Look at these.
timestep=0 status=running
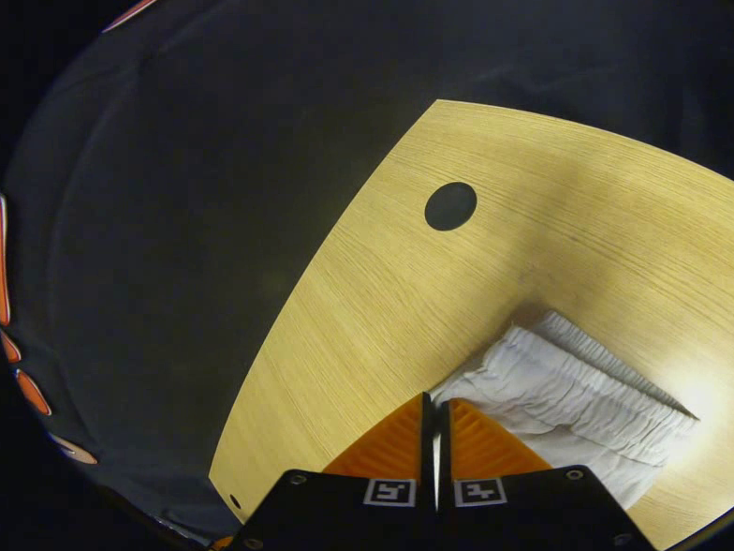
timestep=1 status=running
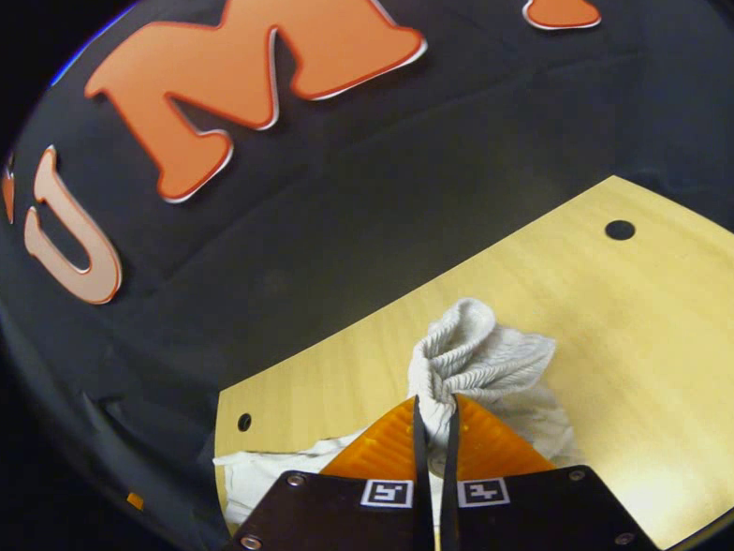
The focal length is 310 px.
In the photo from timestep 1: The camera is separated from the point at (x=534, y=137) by 40 cm.
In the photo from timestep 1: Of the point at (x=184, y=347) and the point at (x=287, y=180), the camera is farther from the point at (x=184, y=347).
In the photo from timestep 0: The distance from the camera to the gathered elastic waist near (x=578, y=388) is 14 cm.
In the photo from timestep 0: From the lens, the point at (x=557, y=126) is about 22 cm away.
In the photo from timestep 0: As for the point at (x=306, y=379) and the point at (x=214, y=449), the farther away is the point at (x=214, y=449).
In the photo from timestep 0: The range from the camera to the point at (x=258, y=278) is 38 cm.
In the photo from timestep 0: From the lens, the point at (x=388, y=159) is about 38 cm away.
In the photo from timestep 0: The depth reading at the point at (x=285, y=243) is 37 cm.
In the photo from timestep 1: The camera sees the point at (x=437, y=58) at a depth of 29 cm.
